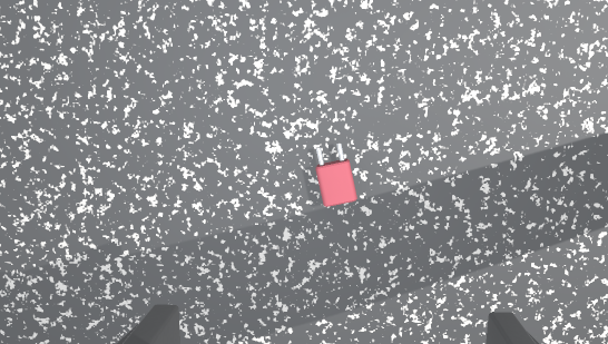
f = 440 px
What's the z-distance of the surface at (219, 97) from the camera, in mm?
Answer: About 411 mm.
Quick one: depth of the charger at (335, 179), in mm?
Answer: About 395 mm.
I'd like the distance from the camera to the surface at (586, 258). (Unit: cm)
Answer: About 40.8 cm.
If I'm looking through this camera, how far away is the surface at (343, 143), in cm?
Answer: About 40.9 cm.
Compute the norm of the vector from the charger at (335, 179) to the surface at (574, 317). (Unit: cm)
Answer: About 27.6 cm.
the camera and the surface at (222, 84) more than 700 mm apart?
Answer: No.
